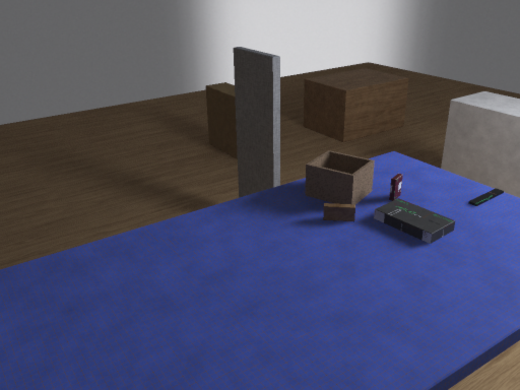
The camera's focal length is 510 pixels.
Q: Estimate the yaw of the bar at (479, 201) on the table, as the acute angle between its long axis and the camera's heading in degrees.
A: 53
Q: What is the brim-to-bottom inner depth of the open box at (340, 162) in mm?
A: 68
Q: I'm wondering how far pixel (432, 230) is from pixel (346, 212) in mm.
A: 165
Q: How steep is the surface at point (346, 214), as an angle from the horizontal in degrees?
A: 90
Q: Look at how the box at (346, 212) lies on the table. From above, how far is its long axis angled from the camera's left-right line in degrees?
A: 8
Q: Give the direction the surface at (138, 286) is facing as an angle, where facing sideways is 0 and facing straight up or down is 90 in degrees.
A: 90
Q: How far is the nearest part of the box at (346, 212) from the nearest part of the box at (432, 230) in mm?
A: 39
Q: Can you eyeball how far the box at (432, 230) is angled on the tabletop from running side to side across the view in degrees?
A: 51
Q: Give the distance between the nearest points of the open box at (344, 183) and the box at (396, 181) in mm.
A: 50
